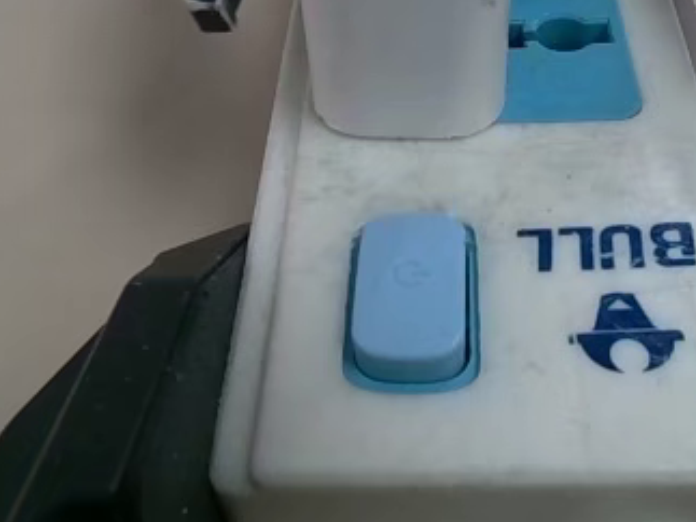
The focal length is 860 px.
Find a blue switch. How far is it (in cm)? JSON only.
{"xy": [414, 257], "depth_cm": 8.6}
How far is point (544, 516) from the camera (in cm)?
7.7
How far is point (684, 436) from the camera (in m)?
0.075
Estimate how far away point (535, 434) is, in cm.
7.6
